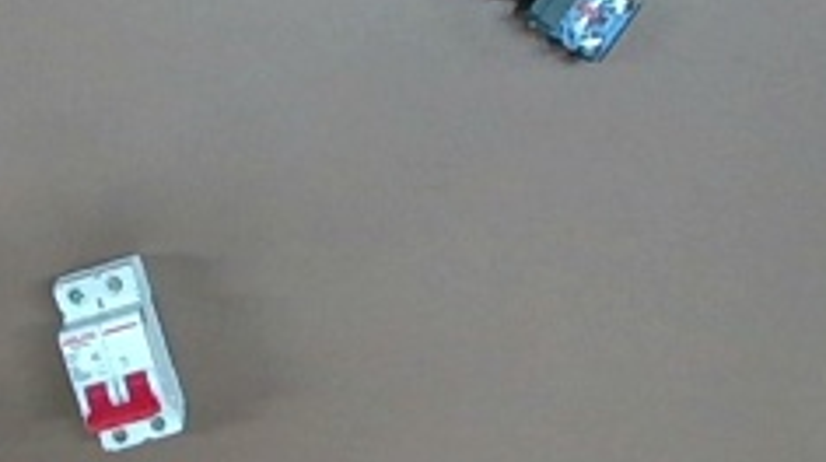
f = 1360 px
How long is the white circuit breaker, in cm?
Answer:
7.6 centimeters
